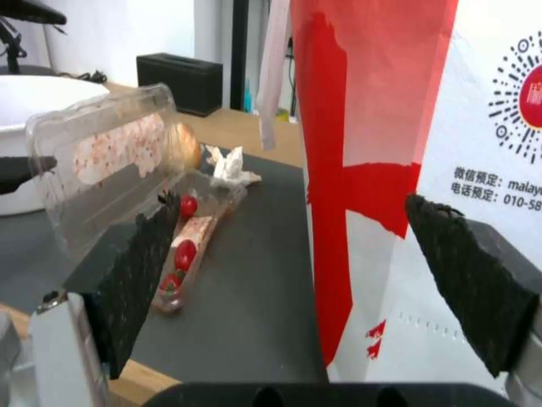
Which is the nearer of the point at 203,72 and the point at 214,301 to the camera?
the point at 214,301

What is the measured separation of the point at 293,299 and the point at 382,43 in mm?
224

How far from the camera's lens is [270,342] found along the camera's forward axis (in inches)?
10.66

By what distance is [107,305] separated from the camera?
3.05 inches

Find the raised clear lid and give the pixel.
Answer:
(101, 158)

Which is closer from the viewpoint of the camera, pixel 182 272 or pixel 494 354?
pixel 494 354

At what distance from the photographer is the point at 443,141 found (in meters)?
0.141

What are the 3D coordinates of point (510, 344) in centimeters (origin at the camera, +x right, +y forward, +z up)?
(6.4, 7.4, -2.9)

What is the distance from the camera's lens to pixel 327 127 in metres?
0.186

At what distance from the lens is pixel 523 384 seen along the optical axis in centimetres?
7.2

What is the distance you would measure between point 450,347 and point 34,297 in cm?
36.4

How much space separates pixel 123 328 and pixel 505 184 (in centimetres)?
17.5

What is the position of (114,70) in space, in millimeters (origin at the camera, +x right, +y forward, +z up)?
(-524, 907, 330)

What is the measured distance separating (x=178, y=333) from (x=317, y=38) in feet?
0.754

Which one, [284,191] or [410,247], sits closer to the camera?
[410,247]

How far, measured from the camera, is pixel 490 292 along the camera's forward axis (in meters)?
0.080

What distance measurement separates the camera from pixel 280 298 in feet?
1.027

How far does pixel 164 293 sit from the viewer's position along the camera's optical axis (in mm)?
276
